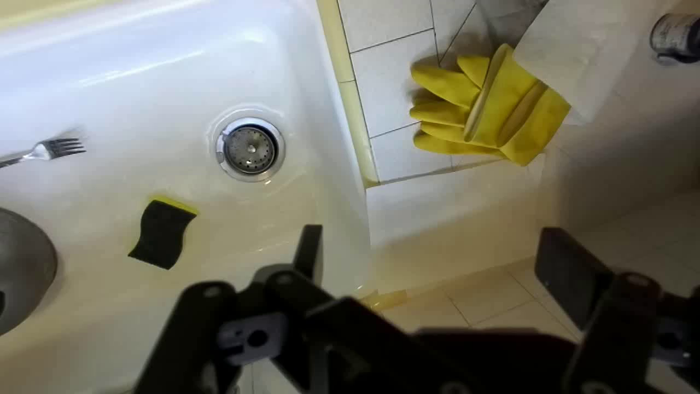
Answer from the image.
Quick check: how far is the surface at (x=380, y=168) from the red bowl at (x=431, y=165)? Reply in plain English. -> I'd need a view that shows the red bowl, and this one doesn't.
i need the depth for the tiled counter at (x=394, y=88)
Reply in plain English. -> The camera is 0.508 meters from the tiled counter at (x=394, y=88).
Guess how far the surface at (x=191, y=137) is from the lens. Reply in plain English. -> It's roughly 0.627 meters from the lens.
